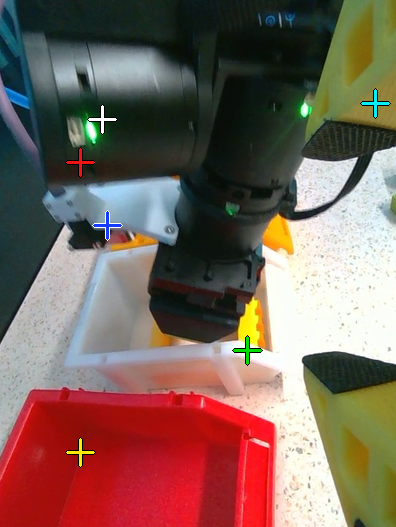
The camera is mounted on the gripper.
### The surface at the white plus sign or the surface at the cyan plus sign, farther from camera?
surface at the white plus sign

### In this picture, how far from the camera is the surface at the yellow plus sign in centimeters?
28.9

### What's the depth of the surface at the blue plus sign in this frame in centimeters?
19.8

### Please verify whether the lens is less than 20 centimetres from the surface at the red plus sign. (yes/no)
yes

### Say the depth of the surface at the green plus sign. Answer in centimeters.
23.5

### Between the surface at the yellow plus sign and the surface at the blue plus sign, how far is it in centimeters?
21.1

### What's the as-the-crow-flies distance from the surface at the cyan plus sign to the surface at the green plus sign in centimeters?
19.5

